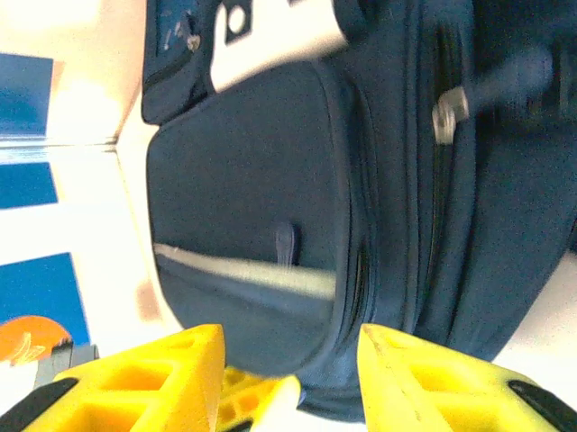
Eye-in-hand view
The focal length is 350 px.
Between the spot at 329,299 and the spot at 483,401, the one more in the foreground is the spot at 483,401.
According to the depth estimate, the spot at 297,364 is 174 millimeters from the camera.
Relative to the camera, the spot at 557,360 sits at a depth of 203 millimeters.
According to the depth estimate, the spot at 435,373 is 72 millimeters from the camera.
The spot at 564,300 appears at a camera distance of 196 millimeters.
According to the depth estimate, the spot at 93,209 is 791 millimeters from the camera.
